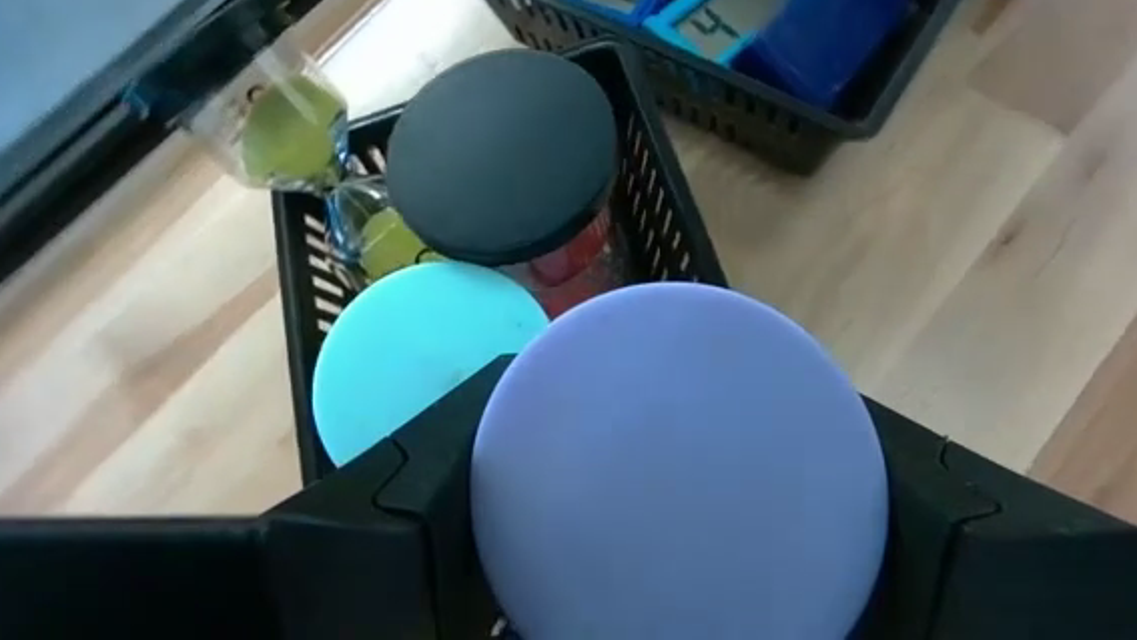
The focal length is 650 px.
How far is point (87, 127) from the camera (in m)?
0.262
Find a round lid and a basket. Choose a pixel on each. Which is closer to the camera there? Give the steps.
Round lid: pixel (680, 478), depth: about 6.5 cm
Basket: pixel (652, 205), depth: about 18.4 cm
Compare the depths: 6.5 < 18.4
Closer to the camera: round lid
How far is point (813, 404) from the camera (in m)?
0.067
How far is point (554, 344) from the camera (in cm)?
7.2
